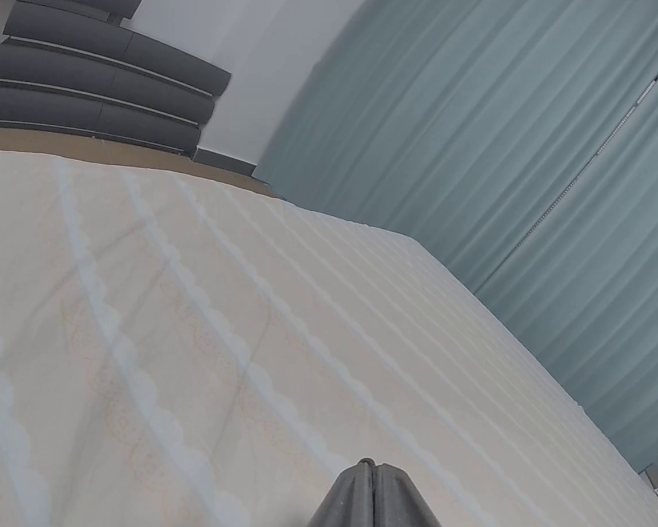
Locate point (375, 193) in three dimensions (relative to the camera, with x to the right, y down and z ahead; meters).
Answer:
(0.240, -0.380, 1.583)

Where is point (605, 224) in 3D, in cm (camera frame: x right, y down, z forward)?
(114.6, -22.3, 93.9)

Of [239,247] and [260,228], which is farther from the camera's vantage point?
[260,228]

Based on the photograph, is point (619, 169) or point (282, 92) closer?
point (619, 169)

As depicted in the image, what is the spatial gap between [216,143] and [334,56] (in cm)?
91.5

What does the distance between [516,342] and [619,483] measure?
1.794ft

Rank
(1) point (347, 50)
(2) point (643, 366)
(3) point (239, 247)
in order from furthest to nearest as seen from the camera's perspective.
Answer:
(1) point (347, 50)
(2) point (643, 366)
(3) point (239, 247)

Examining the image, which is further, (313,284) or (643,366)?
(643,366)

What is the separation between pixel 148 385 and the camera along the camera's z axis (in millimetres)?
151

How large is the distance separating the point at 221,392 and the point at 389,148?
158.5cm

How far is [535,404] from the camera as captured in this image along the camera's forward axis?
1.558 feet

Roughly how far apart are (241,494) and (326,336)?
0.178 m

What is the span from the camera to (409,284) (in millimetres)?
609

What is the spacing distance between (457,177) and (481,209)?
0.201 meters

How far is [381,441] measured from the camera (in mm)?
204

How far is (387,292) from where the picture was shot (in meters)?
0.495

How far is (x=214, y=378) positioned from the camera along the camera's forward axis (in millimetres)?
180

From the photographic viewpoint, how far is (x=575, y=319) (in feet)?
3.256

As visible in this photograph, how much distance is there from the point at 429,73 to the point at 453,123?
339 millimetres

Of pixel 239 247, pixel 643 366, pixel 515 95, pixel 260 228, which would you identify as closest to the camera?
pixel 239 247

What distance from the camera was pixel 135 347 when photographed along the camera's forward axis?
16.7cm

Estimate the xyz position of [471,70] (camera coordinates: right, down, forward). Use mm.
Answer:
(667, -1005, 1284)

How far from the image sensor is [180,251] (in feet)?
0.900
